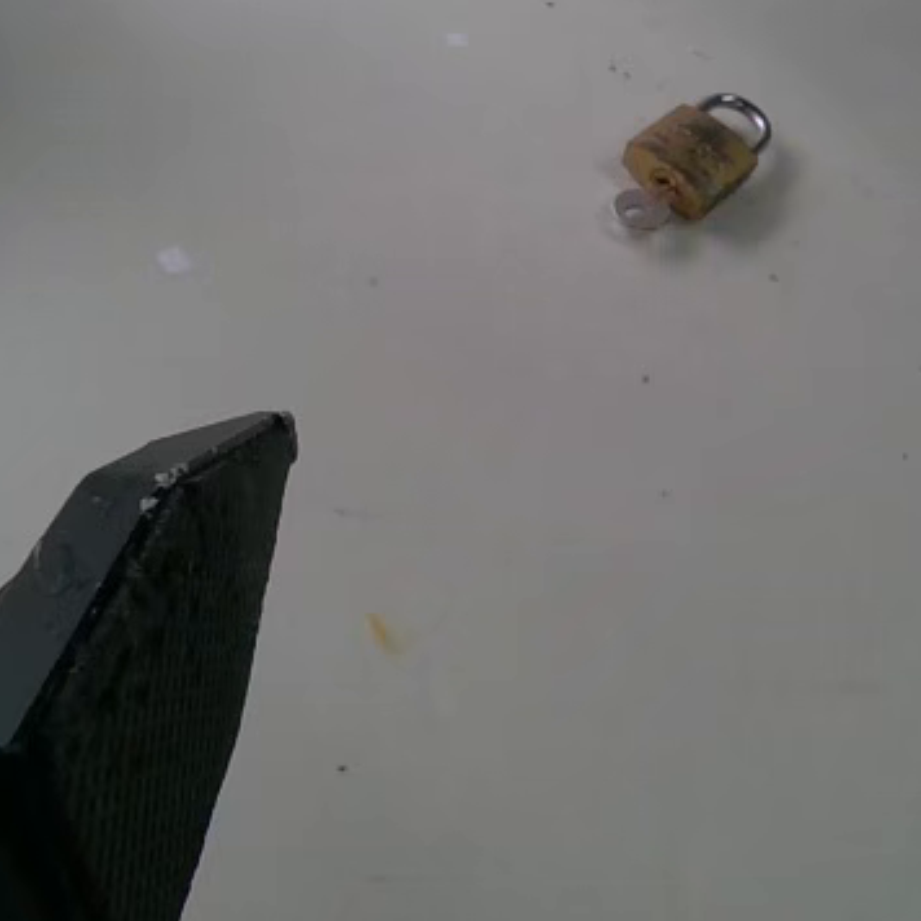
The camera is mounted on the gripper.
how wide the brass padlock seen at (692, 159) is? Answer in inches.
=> 1.0 in
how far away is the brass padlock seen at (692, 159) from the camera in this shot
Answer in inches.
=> 9.3 in
